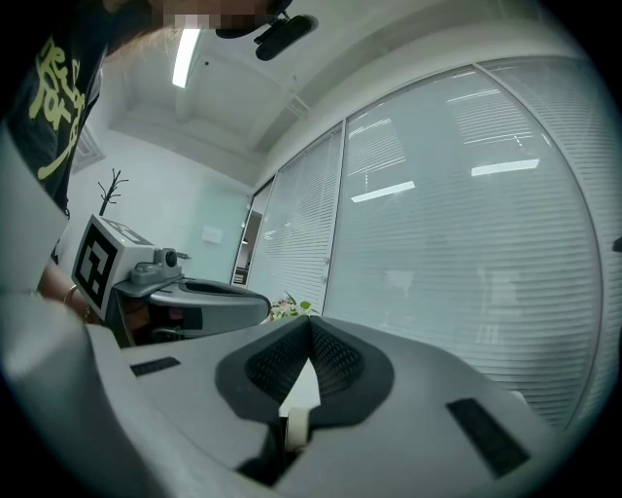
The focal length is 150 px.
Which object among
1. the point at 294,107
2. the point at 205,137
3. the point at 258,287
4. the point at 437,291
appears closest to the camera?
the point at 437,291

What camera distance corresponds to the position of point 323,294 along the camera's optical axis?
0.703 metres

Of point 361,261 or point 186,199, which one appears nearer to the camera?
point 361,261

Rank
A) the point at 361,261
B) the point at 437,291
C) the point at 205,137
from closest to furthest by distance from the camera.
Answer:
the point at 437,291
the point at 361,261
the point at 205,137

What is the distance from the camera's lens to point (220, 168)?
84.62 inches

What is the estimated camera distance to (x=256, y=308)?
11.2cm

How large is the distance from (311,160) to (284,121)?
1.674m

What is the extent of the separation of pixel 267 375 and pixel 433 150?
833mm

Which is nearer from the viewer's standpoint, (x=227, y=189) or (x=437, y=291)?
(x=437, y=291)

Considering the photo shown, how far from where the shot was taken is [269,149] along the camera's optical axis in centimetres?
271.3

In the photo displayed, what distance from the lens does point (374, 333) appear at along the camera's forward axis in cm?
7.8

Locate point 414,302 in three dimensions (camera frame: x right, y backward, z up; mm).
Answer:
(345, -415, -203)

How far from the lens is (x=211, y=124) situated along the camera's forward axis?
1990 millimetres

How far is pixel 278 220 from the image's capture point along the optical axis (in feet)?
4.458

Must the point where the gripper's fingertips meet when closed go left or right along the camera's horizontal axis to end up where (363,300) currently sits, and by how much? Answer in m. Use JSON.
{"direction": "right", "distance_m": 0.217}

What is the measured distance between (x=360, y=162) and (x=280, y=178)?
3.938 ft

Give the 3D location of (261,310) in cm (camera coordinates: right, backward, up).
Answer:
(-4.3, -11.5, -5.8)

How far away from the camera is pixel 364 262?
0.604 meters

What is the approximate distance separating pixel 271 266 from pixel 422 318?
1.070 meters

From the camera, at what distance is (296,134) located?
5.790ft

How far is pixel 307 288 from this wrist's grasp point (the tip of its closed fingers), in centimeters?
72.7

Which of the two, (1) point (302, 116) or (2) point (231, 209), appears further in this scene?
(2) point (231, 209)

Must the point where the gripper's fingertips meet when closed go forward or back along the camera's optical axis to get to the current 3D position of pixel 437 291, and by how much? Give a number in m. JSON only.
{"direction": "forward", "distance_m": 0.264}

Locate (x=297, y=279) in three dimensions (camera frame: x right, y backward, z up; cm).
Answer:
(-9.2, -89.1, -22.9)

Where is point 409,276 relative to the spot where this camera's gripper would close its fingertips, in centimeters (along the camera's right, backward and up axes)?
(35.0, -34.7, -6.7)

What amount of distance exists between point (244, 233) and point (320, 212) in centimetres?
188.3

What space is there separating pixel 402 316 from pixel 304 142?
178.5 cm
